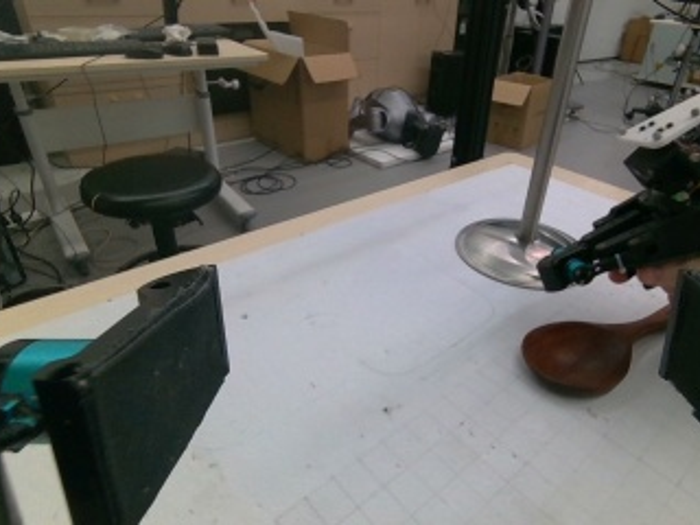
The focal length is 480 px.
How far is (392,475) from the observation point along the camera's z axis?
0.288 m

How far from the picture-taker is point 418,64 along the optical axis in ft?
10.689

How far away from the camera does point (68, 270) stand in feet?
5.499

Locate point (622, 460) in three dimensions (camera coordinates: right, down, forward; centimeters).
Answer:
(17.6, 12.9, 29.0)

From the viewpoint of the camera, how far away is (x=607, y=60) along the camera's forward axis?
14.719ft

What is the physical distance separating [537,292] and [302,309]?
0.739 feet

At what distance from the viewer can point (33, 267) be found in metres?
1.683

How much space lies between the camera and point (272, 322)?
41.3 centimetres

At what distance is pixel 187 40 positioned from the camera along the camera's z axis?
1.633 m

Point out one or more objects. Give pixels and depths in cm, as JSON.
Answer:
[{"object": "spoon", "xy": [578, 355], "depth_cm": 35.3}]

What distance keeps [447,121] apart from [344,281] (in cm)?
263.5

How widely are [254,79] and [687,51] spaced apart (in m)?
3.107

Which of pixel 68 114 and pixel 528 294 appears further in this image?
pixel 68 114

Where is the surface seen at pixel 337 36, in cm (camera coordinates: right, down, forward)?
(-5.6, -113.9, 239.9)

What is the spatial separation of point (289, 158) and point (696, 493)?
244.9 centimetres

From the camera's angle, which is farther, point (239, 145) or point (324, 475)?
point (239, 145)

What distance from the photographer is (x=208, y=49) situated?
5.165 ft

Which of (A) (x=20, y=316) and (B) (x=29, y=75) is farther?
(B) (x=29, y=75)
